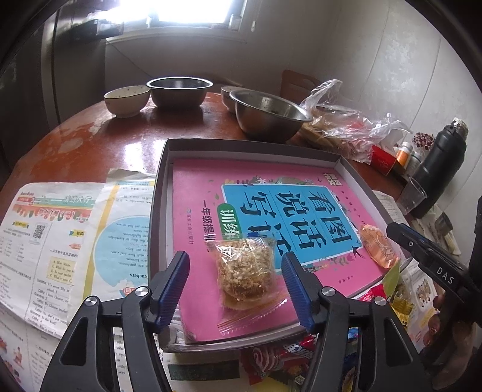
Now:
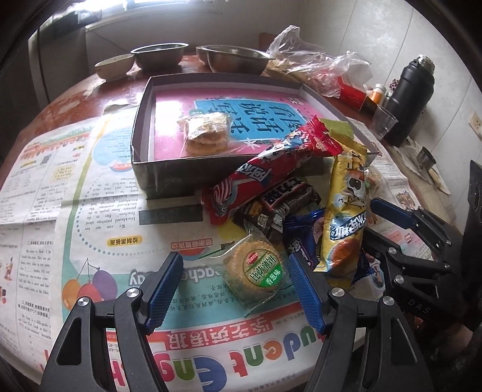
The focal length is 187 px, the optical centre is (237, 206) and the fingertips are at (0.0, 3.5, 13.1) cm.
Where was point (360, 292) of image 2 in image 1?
out of view
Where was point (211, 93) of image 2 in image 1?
[241, 170]
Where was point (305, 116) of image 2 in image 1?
[344, 208]
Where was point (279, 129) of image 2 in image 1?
[322, 240]
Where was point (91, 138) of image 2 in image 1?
[91, 225]
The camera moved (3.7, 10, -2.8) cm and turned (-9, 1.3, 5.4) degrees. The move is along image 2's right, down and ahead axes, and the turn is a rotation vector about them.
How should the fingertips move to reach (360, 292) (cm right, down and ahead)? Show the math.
Same point in image 1: out of view, so can't triangulate
Depth by eye ~ 12.8 cm
Right of the camera ~ 11.1 cm
Down from the camera ~ 7.7 cm
Offset = (right, down, depth) - fingertips = (11.1, 7.7, 12.8) - (0.0, 3.5, 13.1) = (11.1, 4.2, -0.3) cm
Between the fingers? no
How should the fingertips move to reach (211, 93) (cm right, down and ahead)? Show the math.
Same point in image 1: (241, 170)
Lens distortion: too large to triangulate
Depth by eye ~ 26.2 cm
Right of the camera ~ -4.2 cm
Down from the camera ~ -18.3 cm
Offset = (right, down, depth) - fingertips = (-4.2, -18.3, 26.2) - (0.0, 3.5, 13.1) = (-4.2, -21.8, 13.1) cm
Between the fingers? no
